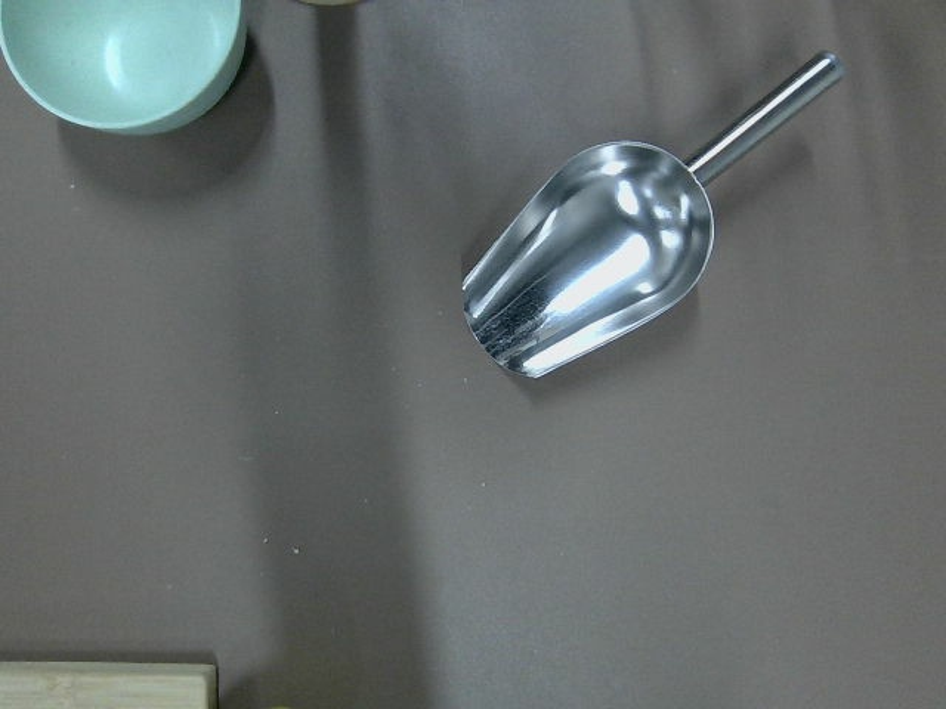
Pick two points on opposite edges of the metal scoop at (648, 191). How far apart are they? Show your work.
Actual size ≈ 8.3 cm
Opposite edges: (601, 144), (709, 252)
Size in the image = sqrt((709 - 601)^2 + (252 - 144)^2) = 153 px
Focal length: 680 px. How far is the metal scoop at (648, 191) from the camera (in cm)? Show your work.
Depth = focal length * actual size / size in the image = 680 * 8.3 / 153 = 36.9 cm
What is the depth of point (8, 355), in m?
0.417
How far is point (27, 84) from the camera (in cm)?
36.8
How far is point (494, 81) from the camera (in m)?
0.416
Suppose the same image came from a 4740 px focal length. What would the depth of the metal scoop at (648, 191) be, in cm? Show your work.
Depth = focal length * actual size / size in the image = 4740 * 8.3 / 153 = 257.1 cm
